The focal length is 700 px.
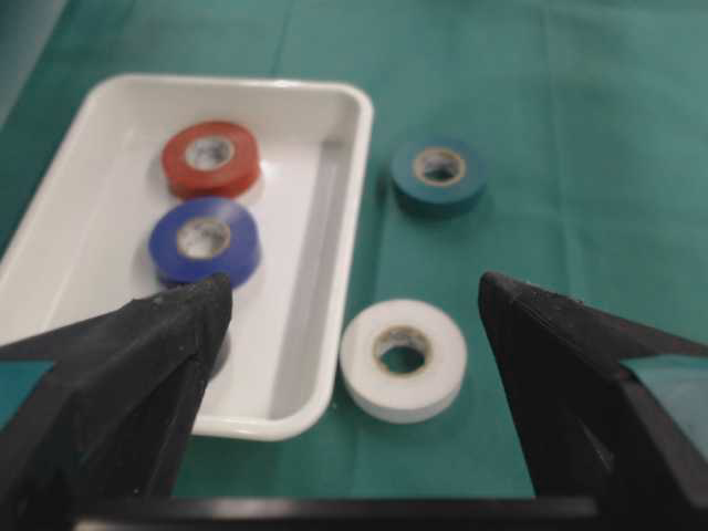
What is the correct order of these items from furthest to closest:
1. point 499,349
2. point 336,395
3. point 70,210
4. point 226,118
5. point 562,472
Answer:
1. point 226,118
2. point 70,210
3. point 336,395
4. point 499,349
5. point 562,472

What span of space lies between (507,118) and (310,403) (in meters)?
0.31

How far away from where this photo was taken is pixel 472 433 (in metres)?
0.41

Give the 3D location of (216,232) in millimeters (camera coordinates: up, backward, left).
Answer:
(19, -497, 91)

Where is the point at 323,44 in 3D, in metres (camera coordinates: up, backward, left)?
(0.197, -0.643, 0.020)

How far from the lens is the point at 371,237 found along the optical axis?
504 millimetres

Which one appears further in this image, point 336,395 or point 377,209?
point 377,209

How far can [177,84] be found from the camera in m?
0.55

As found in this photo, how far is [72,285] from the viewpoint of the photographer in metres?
0.49

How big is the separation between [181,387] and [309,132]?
0.44 metres

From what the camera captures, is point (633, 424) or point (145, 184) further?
point (145, 184)

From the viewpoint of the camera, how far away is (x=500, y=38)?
639mm

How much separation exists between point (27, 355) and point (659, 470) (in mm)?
89

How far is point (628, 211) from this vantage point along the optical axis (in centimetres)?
51.0

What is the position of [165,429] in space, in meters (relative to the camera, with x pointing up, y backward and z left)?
(-0.032, -0.132, 0.034)

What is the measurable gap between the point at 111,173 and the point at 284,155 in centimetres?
13.6

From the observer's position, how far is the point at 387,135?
56.7cm

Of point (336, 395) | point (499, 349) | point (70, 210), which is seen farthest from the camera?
point (70, 210)

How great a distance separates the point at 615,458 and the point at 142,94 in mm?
528

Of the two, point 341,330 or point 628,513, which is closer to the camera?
point 628,513

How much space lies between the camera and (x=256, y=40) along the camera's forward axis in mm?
652

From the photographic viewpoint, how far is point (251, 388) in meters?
0.43

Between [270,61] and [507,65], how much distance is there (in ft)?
0.69
